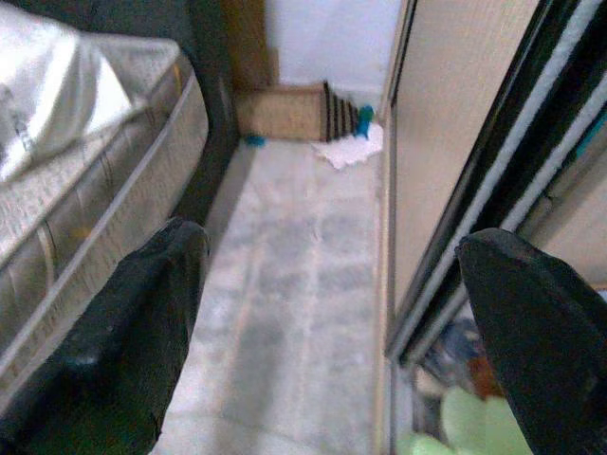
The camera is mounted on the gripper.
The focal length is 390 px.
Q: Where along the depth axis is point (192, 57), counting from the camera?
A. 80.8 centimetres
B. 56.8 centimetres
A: A
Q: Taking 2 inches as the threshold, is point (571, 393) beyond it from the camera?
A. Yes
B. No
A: A
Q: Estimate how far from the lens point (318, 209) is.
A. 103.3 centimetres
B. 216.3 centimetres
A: A
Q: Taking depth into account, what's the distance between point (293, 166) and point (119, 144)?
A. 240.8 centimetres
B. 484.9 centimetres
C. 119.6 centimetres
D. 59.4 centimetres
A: D
